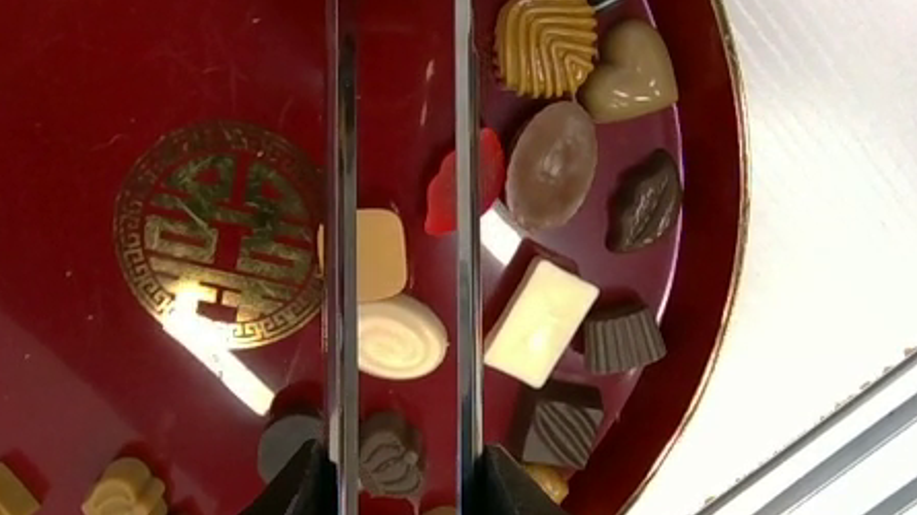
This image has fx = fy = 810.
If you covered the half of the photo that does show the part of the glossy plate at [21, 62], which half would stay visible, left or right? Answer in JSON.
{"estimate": "right"}

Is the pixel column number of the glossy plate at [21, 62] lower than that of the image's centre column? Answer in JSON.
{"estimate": "yes"}

